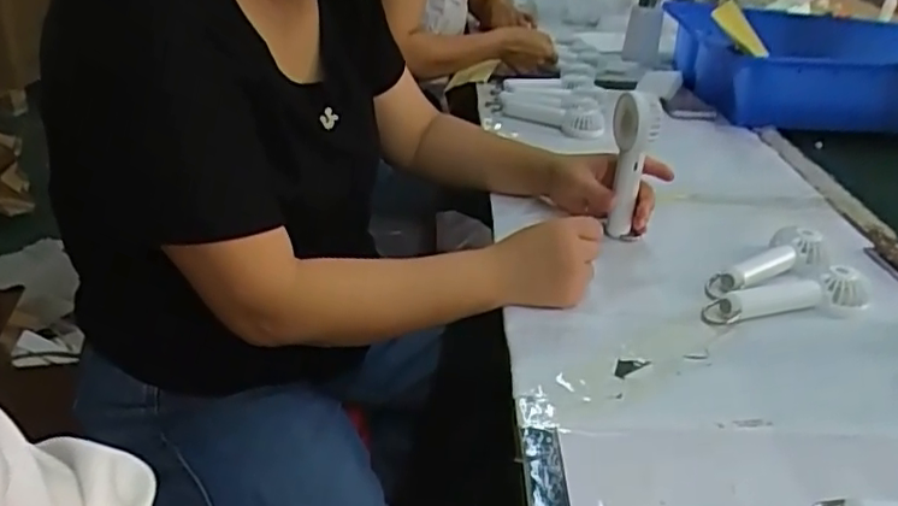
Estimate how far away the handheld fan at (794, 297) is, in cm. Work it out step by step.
Opposite edges: (702, 308), (868, 292)
Real size: about 14.7 cm
Size in pixels = sqrt((868 - 702)^2 + (308 - 292)^2) = 167 px
Focal length: about 720 px
Distance from the camera = focal length * real size / size in pixels = 720 * 14.7 / 167 = 63.4 cm
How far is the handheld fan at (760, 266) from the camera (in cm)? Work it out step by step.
Opposite edges: (705, 284), (826, 251)
Real size: about 12.0 cm
Size in pixels = sqrt((826 - 705)^2 + (284 - 251)^2) = 125 px
Distance from the camera = focal length * real size / size in pixels = 720 * 12.0 / 125 = 69.1 cm
